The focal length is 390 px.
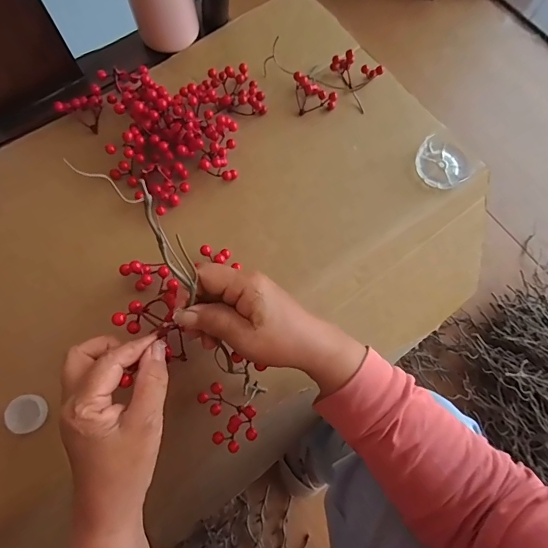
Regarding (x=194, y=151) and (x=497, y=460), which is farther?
(x=194, y=151)

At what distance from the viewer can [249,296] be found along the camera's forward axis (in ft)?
0.930

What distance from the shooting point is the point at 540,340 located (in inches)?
28.60

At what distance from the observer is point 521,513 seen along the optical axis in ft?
0.875

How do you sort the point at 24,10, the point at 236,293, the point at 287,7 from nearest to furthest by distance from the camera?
1. the point at 236,293
2. the point at 24,10
3. the point at 287,7

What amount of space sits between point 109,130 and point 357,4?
3.254ft

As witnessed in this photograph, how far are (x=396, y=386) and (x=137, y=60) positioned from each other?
508 mm

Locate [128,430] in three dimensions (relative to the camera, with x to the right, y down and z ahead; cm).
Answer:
(-9.5, 10.2, 26.3)

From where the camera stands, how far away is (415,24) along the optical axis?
994 millimetres

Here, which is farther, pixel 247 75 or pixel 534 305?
pixel 534 305

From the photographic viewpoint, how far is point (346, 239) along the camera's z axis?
432 millimetres

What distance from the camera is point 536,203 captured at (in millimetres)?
911

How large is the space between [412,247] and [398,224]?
0.039 meters

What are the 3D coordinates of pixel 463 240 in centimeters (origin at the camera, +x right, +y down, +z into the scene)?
(24.6, -4.4, 50.7)

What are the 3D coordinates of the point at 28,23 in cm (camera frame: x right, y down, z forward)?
(-26.5, -27.1, 41.7)

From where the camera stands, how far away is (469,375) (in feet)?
2.505

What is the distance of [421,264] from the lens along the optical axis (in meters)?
0.484

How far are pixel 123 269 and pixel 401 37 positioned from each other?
1.002 m

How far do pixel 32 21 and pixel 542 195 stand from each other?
101.2cm

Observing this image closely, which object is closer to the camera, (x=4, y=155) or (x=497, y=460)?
(x=497, y=460)

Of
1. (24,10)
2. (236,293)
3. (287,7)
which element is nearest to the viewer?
(236,293)

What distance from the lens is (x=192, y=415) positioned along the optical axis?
491 mm

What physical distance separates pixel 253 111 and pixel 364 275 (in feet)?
0.765
